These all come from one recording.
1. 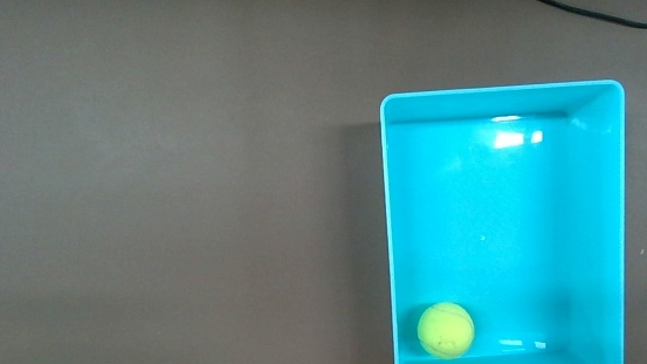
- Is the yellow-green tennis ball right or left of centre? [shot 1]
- Right.
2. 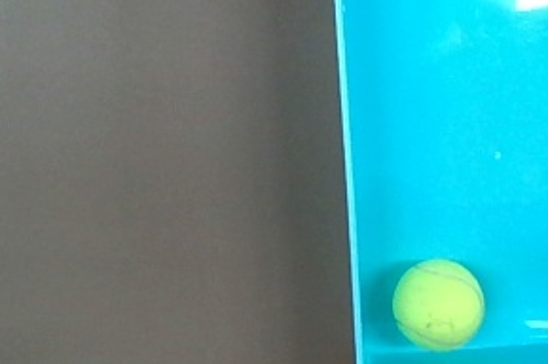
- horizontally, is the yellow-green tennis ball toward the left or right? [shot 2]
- Right.
